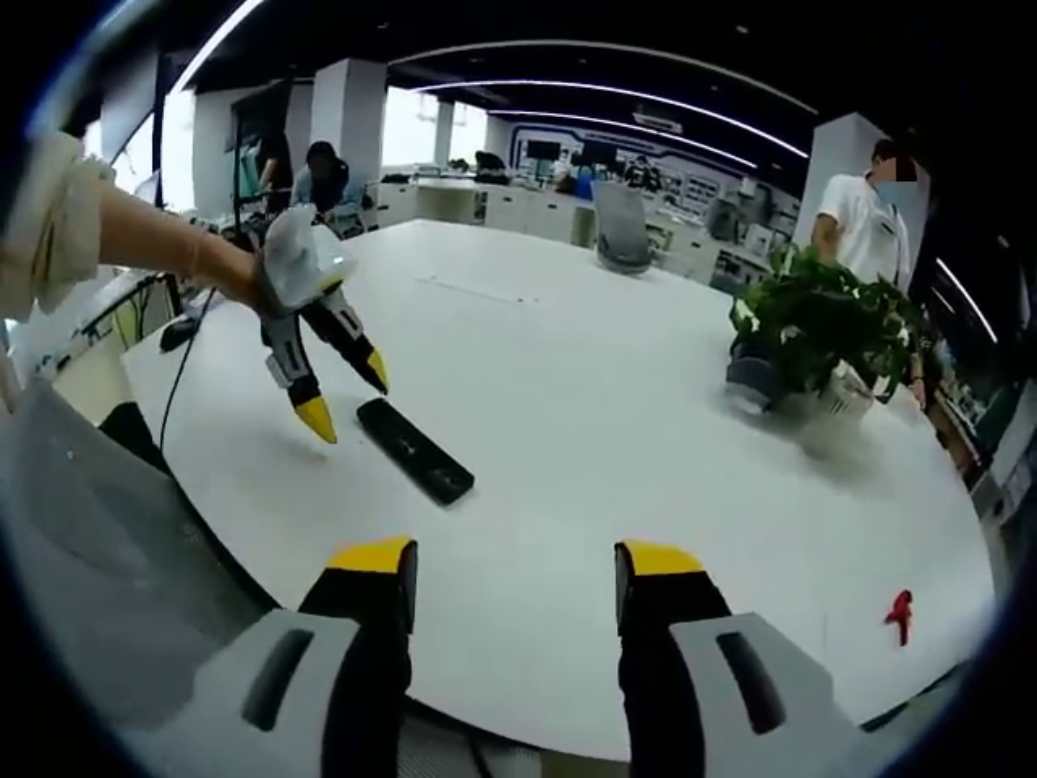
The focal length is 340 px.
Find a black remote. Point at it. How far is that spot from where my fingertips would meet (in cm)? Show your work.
Where the fingertips would meet: at (543, 530), depth ≈ 12.8 cm
Black remote: at (423, 461), depth ≈ 30.5 cm
Ahead = object depth - fingertip depth = 30.5 - 12.8 = 17.7 cm
Right of the fingertips ≈ -9.6 cm
Down from the fingertips ≈ 0.9 cm
Distance = sqrt(ahead^2 + right^2 + down^2) = sqrt(17.7^2 + (-9.6)^2 + 0.9^2) = 20.2 cm
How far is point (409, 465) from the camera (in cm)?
30.2
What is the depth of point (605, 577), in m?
0.241
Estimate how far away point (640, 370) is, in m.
0.495
